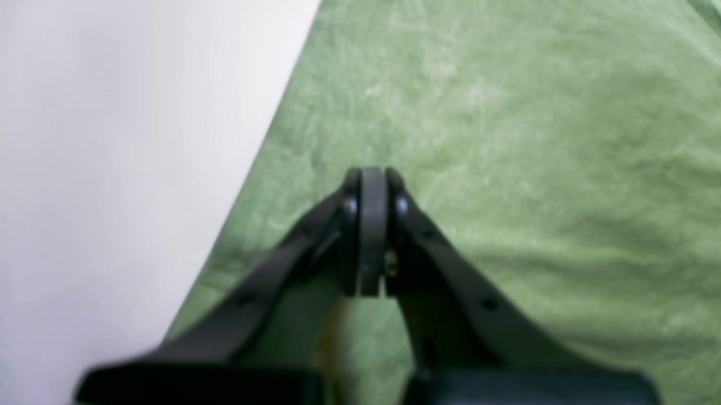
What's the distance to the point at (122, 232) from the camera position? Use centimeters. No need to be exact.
14 cm.
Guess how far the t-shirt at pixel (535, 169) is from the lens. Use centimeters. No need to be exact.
That's 16 cm.
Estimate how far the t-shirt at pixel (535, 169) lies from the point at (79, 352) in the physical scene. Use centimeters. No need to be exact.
23 cm
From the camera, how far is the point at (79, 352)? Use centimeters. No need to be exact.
Roughly 13 cm.
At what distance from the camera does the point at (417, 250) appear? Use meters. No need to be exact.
The camera is 0.08 m from the point at (417, 250).
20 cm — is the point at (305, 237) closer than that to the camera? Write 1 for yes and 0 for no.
1
